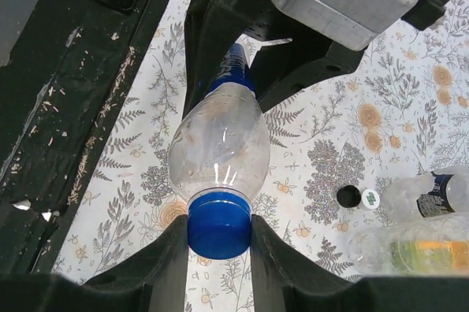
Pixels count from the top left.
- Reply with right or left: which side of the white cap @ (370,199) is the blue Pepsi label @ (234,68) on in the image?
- left
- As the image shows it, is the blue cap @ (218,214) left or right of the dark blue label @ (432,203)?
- left
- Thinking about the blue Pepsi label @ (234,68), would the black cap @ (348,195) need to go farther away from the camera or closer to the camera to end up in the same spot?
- closer
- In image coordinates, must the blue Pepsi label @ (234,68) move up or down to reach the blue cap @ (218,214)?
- down
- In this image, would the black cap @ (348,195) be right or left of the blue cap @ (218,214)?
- right
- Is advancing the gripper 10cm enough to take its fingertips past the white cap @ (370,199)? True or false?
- false
